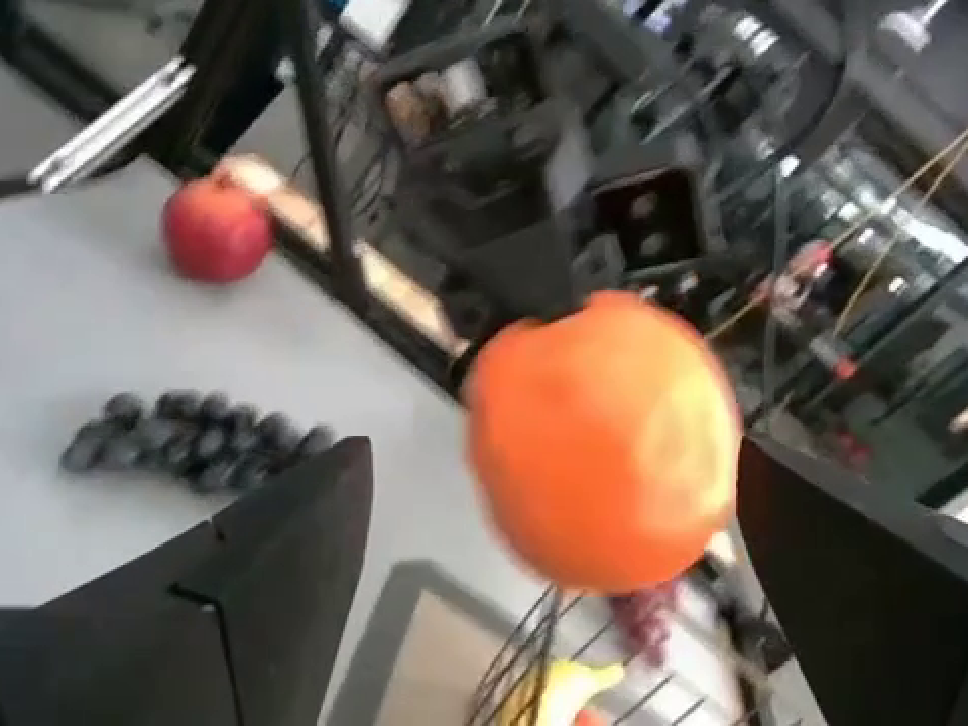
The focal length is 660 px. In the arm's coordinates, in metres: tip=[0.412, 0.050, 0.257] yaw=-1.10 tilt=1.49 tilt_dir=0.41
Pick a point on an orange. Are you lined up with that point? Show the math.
Orange: pixel (601, 436)
Where the gripper would land if it went straight down: below the image
Gap right in the image: about 0.018 m
Gap up in the image: about 0.033 m
Image right, in the arm's axes = (cos(yaw), sin(yaw)) = (cos(-1.10), sin(-1.10)) = (0.454, -0.891)
Image up, in the arm's axes = (-sin(yaw), cos(yaw)) = (0.891, 0.454)
Move = gap right * image right + gap up * image up = 0.018 * (0.454, -0.891) + 0.033 * (0.891, 0.454) = (0.038, -0.001) m
Target = tip + move = (0.412, 0.050) + (0.038, -0.001) = (0.450, 0.049) m
Length of the move = sqrt(0.038^2 + (-0.001)^2) = 0.038 m
Lined up (within 0.02 m)? 0.038 >= 0.02, so no
